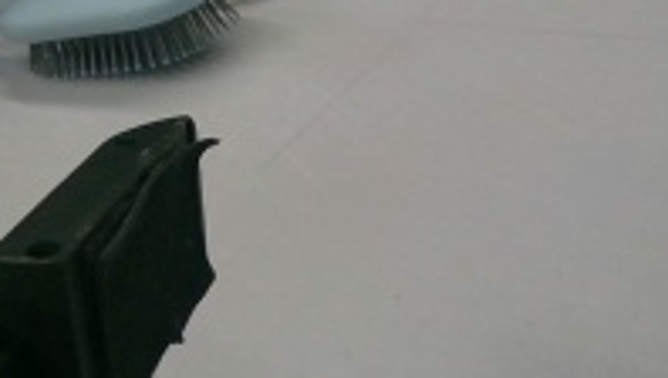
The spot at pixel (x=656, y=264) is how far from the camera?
about 197 millimeters
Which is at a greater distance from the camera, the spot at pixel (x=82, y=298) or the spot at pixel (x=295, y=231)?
the spot at pixel (x=295, y=231)
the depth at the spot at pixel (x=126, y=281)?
about 76 millimeters
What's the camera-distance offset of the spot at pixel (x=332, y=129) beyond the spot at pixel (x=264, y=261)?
about 56 millimeters
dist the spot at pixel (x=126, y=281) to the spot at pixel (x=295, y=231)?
about 161 millimeters
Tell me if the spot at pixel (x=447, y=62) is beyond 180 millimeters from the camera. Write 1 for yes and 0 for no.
1
